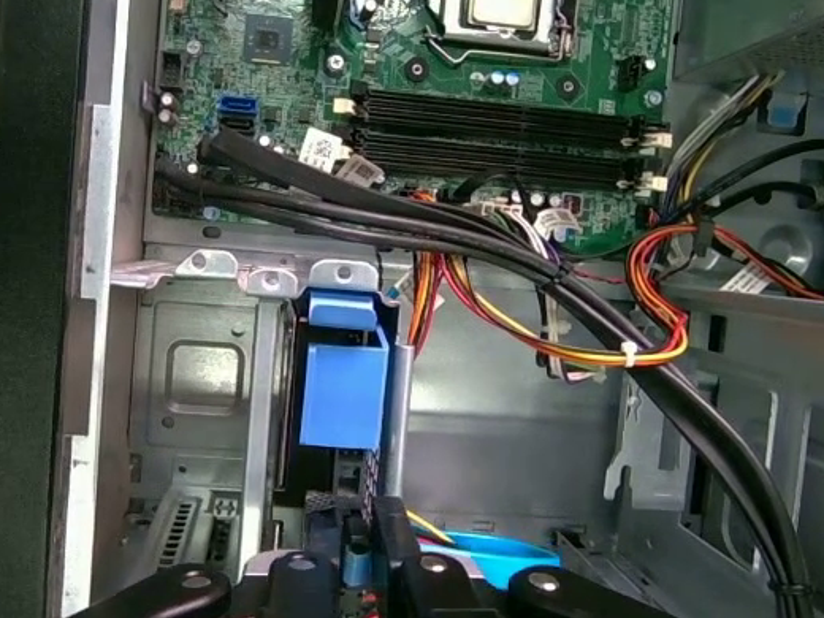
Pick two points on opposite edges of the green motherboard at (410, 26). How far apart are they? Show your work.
True span ≈ 24.7 cm
Endpoints: (165, 26), (672, 26)
Span in the image = 672 - 165 = 507 px
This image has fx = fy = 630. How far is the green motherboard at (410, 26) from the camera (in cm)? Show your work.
Depth = focal length × true span / span in the image = 630 × 24.7 / 507 = 30.7 cm
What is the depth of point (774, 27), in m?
0.25
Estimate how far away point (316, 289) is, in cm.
15.9
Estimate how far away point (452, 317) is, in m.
0.32
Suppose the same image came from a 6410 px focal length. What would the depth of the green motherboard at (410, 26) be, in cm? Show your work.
Depth = focal length × true span / span in the image = 6410 × 24.7 / 507 = 312.3 cm
